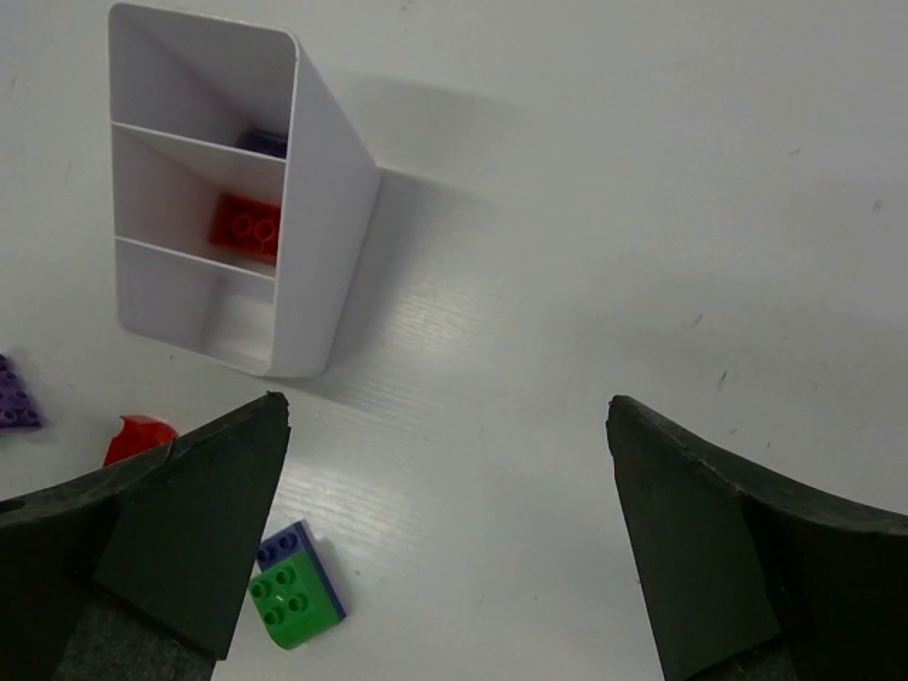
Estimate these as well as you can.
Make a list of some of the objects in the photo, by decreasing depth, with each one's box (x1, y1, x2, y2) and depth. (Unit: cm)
- blue toy brick: [240, 129, 288, 159], 34.7 cm
- red toy brick: [210, 194, 281, 264], 34.6 cm
- white compartment box: [109, 4, 380, 377], 31.1 cm
- green toy brick: [248, 552, 343, 650], 30.8 cm

